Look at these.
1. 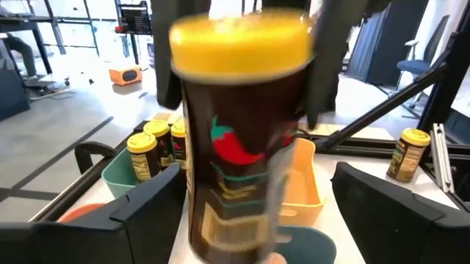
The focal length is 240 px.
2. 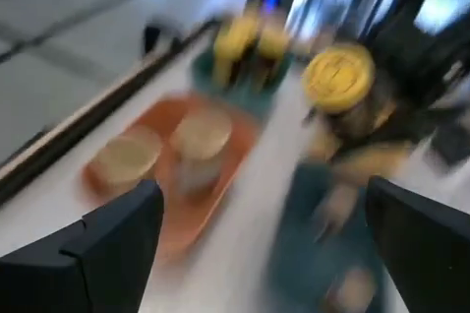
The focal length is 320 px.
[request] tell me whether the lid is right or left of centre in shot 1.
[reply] left
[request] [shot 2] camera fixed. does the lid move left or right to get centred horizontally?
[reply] left
